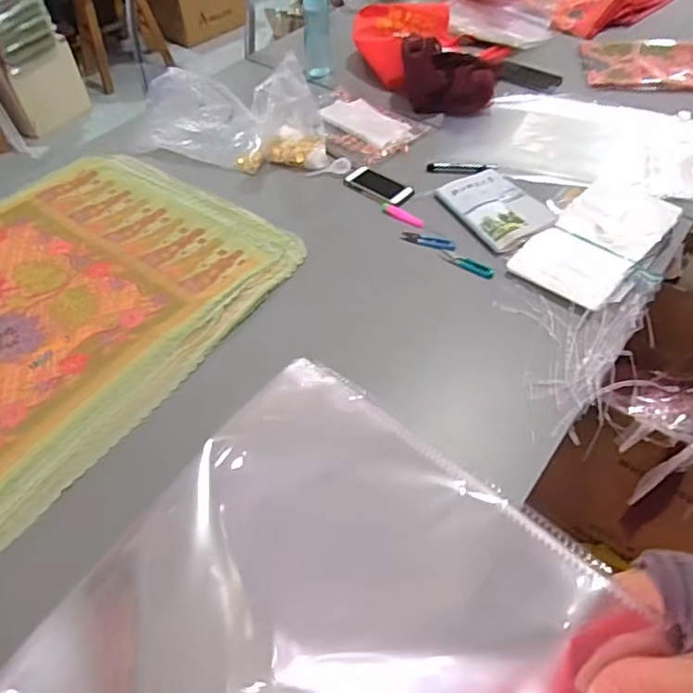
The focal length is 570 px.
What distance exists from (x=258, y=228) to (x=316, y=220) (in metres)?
0.111

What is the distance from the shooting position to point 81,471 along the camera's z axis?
30.46 inches

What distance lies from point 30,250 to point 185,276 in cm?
30.5

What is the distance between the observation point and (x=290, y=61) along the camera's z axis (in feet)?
3.575

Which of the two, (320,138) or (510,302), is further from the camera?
(320,138)

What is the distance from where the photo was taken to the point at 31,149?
2.321 m

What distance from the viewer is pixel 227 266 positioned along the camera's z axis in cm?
100.2

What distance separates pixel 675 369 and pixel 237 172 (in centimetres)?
101.9

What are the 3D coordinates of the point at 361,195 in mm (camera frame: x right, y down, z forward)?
(30, -297, 1110)

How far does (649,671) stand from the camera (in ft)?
0.894

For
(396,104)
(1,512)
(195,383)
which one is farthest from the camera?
(396,104)

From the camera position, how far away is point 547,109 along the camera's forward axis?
50.38 inches

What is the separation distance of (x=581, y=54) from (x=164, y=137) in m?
1.052

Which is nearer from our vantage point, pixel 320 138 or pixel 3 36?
pixel 320 138

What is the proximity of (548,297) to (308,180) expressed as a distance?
0.528m

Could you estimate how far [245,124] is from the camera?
120.4 centimetres

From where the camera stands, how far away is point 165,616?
1.153 ft

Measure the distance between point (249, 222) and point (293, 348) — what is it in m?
0.304

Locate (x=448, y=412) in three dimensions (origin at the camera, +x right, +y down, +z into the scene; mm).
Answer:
(152, 98, 839)

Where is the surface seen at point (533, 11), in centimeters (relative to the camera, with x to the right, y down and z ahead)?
(50.8, -91.2, 153.9)

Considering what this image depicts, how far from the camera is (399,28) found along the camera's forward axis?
1431mm

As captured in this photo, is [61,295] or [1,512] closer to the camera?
[1,512]

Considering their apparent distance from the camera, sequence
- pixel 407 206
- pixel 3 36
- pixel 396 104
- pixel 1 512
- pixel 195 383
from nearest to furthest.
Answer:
pixel 1 512 → pixel 195 383 → pixel 407 206 → pixel 396 104 → pixel 3 36
